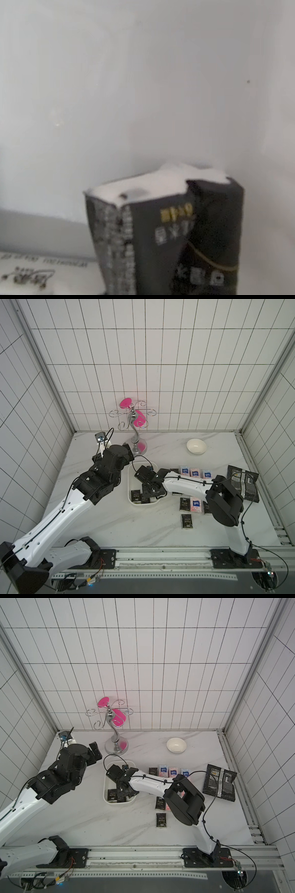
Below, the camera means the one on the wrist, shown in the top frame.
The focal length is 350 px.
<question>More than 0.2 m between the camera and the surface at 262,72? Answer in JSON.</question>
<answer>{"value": false}</answer>
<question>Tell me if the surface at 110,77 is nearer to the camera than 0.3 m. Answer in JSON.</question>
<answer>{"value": true}</answer>
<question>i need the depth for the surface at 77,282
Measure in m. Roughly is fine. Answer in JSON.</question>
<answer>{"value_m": 0.10}</answer>
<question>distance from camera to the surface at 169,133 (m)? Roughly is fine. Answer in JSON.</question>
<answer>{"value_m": 0.11}</answer>
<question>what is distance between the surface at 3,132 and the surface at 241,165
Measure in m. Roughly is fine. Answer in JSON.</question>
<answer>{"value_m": 0.08}</answer>
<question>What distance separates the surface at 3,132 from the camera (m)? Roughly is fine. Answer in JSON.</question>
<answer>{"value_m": 0.11}</answer>
